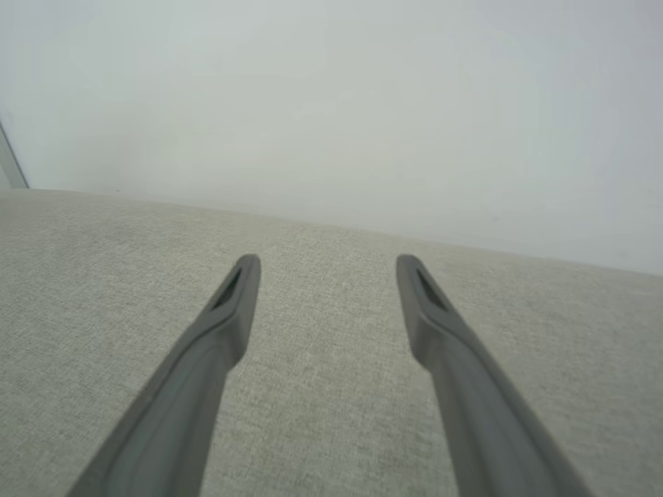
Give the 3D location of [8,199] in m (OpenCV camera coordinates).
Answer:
(-0.441, -0.066, 0.436)

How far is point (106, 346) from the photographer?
0.644 feet

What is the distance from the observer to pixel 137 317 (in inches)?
8.61

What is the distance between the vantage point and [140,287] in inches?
9.79

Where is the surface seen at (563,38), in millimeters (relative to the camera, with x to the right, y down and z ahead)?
(251, -227, 358)

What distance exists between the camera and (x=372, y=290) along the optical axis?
0.252 metres

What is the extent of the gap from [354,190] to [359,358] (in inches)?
13.76

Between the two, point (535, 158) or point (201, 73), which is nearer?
point (535, 158)

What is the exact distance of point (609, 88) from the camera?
36.6cm

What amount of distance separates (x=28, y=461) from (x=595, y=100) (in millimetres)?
556

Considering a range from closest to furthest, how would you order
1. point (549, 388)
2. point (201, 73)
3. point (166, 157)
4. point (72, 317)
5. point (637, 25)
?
point (549, 388), point (72, 317), point (637, 25), point (201, 73), point (166, 157)

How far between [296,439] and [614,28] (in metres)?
0.483

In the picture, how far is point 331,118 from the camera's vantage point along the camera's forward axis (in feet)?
1.544

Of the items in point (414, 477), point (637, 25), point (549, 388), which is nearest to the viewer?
point (414, 477)

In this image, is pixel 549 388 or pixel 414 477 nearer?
pixel 414 477

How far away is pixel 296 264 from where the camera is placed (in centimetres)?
28.3

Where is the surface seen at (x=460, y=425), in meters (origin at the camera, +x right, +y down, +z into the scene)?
(0.025, 0.034, 0.065)

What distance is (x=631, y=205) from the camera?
0.410 metres

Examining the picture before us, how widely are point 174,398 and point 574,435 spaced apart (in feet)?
0.589

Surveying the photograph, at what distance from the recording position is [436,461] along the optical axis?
0.144m

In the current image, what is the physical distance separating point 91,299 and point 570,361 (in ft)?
1.027

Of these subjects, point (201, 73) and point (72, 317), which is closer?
point (72, 317)

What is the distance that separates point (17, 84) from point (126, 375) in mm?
768
